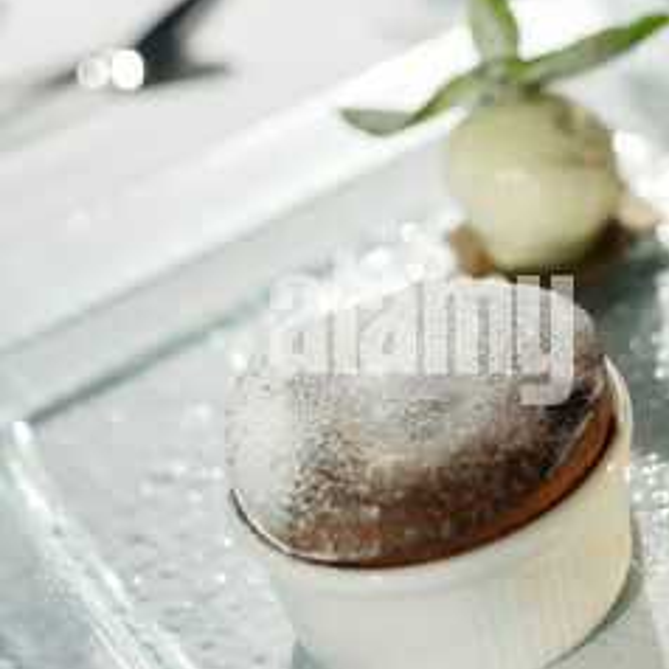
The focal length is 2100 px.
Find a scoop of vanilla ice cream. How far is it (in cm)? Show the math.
Location: (535, 181)
Endpoints: (501, 105), (572, 262)
Span in pixels = √((572 − 501)² + (262 − 105)²) = 172 px
Real span ≈ 4.6 cm
Depth = focal length × real span ÷ span in pixels = 2100 × 4.6 ÷ 172 = 56.2 cm
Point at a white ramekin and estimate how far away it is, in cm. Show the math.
Location: (470, 594)
Endpoints: (307, 650), (631, 535)
Span in pixels = √((631 − 307)² + (650 − 535)²) = 344 px
Real span ≈ 7.3 cm
Depth = focal length × real span ÷ span in pixels = 2100 × 7.3 ÷ 344 = 44.6 cm
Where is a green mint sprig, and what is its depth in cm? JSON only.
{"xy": [504, 63], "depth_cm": 54.8}
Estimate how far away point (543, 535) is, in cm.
43.5
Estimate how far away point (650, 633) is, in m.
0.455
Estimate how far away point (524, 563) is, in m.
0.437
